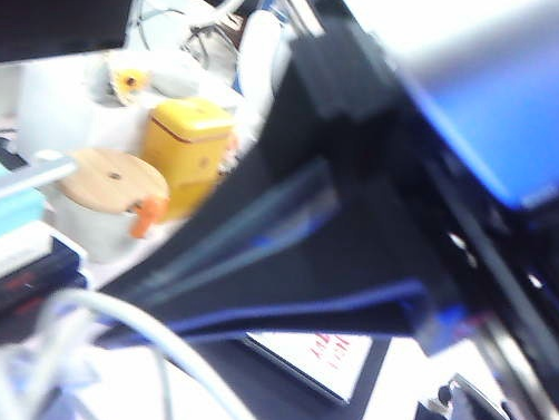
(1) Give me the range from the camera to the point at (295, 68). Report lengths in cm. Return JSON.
Solution: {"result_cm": 11.0}
(2) hey which is further back, the point at (134, 62) or the point at (509, 333)
Return JSON.
Solution: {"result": "point at (134, 62)"}
(3) Is the point at (115, 301) further away from the camera than the point at (45, 75)? Return JSON.
Solution: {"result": false}
(4) What's the distance between the point at (45, 75) and the point at (295, 68)? Report lengths in cm. Return JSON.
Solution: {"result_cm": 50.7}
(5) Estimate how far from the lens the point at (358, 243) is. Report lengths in cm. Return JSON.
Solution: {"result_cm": 10.0}
(6) Along the viewing direction, how far away is the point at (508, 345)? Report lengths in cm. Return JSON.
Solution: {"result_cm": 9.8}
(7) Not the pixel distance, the real one: how far is the point at (115, 301) from the point at (134, 62)? Report lengths in cm. Return JSON.
Solution: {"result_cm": 46.0}
(8) What's the 3D distance the point at (508, 345) to the point at (358, 243)? Report lengths in cm. Return JSON.
Solution: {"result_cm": 3.5}
